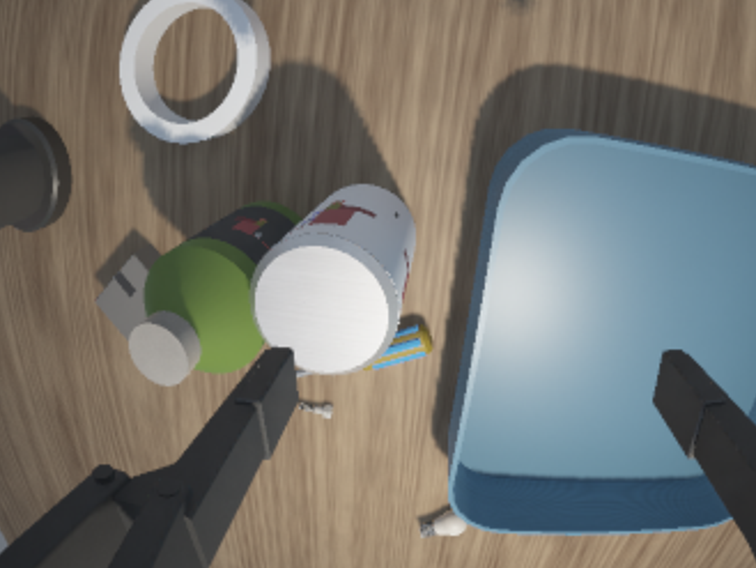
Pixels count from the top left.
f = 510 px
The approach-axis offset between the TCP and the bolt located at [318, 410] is 7.4 inches.
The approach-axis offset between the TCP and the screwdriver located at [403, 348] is 6.8 inches.
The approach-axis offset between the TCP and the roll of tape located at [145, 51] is 6.9 inches.
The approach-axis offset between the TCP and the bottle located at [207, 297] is 2.9 inches.
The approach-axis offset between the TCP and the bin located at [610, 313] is 7.5 inches.
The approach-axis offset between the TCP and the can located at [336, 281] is 2.7 inches.
